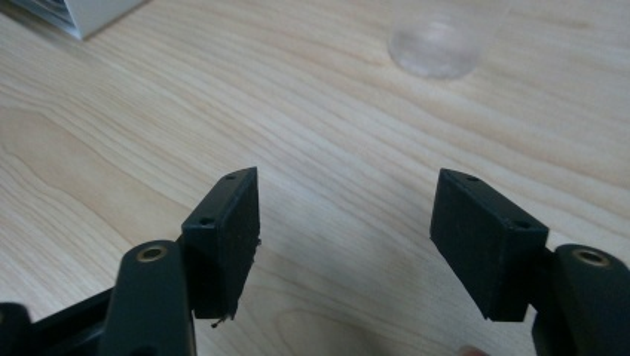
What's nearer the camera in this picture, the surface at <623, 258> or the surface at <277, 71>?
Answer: the surface at <623, 258>
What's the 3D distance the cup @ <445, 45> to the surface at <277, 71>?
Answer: 3.3 inches
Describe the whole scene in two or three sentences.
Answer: A dark two-fingered gripper reaches in from the bottom of the view, its jaws open with nothing between them. Below it is a pale surface with a wood-grain pattern. A clear, see-through object stands near the top right, and the corner of a white or light grey object shows at the top left.
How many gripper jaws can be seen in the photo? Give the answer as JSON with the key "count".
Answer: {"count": 2}
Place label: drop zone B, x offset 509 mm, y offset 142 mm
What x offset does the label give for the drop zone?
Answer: The label gives an x offset of 509 mm.
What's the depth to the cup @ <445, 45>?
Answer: 6.1 inches
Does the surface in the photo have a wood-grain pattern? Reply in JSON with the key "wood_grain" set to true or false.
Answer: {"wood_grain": true}
